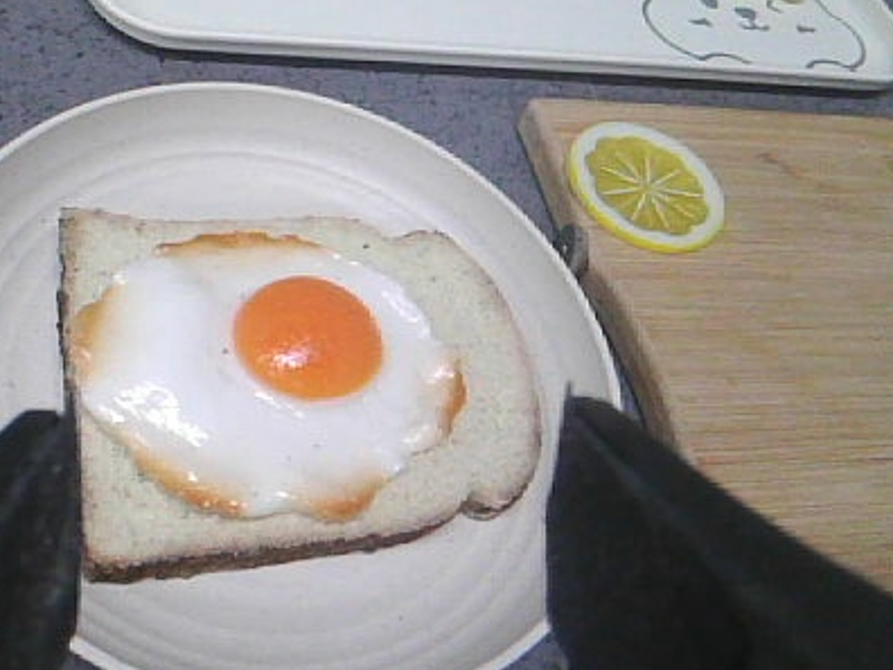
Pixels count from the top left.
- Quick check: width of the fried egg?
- 8.8 cm.
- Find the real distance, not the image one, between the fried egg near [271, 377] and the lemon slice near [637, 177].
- 17.1 cm.
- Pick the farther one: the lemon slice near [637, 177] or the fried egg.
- The lemon slice.
